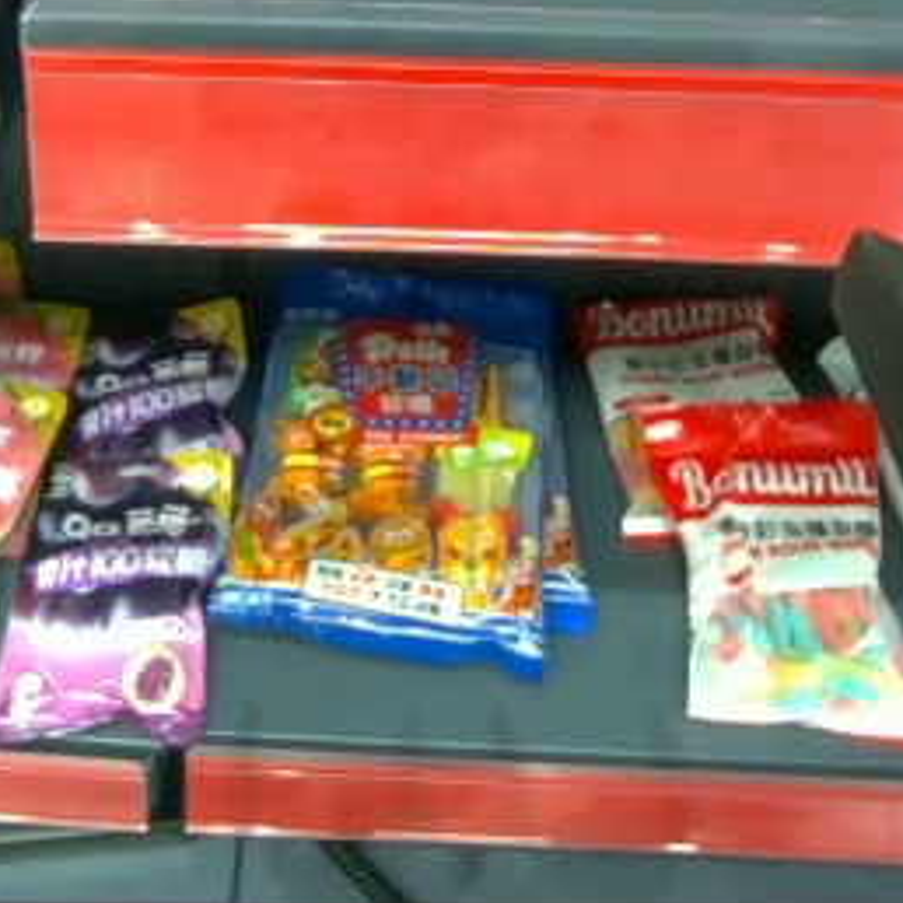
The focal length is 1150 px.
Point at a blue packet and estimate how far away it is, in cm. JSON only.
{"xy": [383, 544], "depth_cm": 47.2}
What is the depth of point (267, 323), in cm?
57.5
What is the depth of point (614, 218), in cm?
24.8
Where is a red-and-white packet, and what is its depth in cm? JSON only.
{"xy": [673, 348], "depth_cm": 55.0}
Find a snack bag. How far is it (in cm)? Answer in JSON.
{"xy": [103, 656], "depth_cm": 45.2}
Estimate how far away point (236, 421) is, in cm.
53.3
